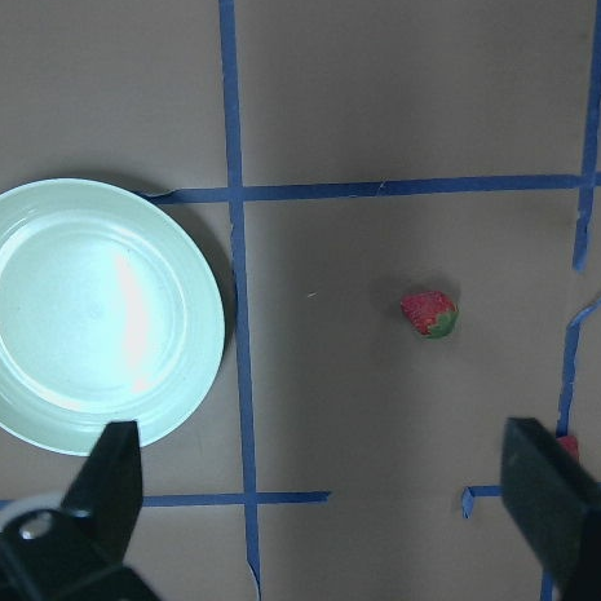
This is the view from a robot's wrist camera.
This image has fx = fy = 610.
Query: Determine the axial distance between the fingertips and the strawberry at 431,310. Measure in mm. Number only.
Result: 247
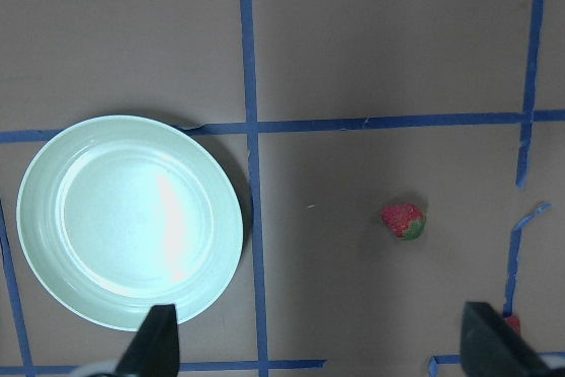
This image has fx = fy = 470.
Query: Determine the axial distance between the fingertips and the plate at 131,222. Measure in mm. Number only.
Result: 266
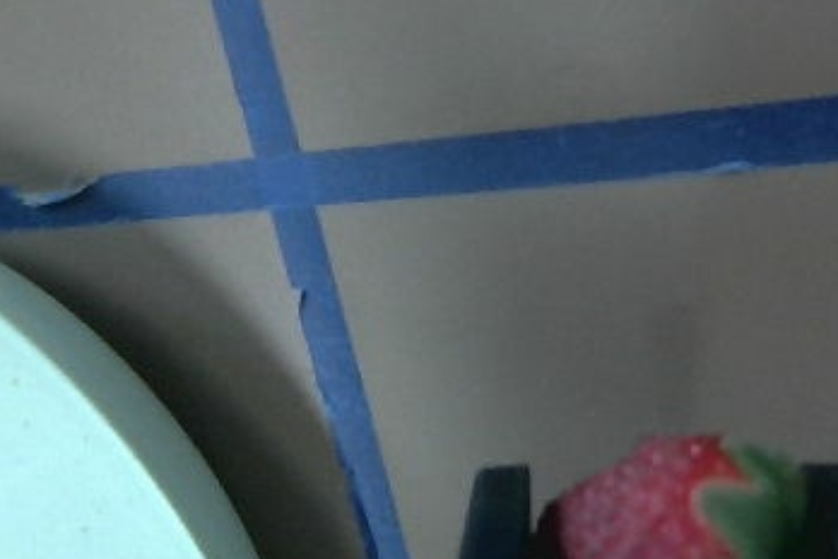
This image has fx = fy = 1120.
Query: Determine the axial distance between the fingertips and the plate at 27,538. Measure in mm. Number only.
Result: 71
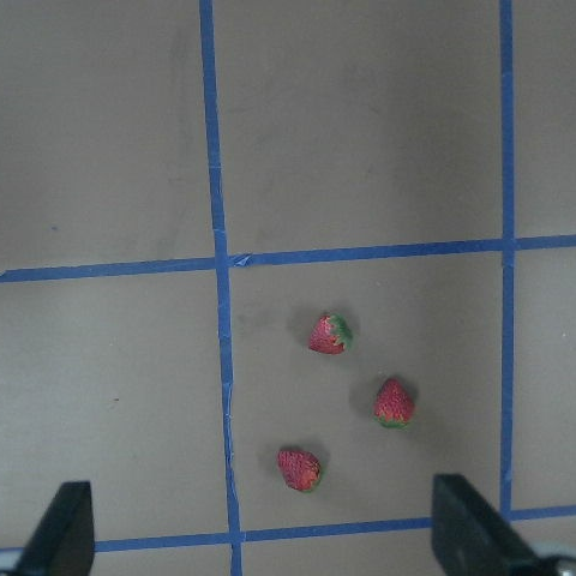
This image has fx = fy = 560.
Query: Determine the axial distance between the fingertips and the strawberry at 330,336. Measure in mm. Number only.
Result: 275
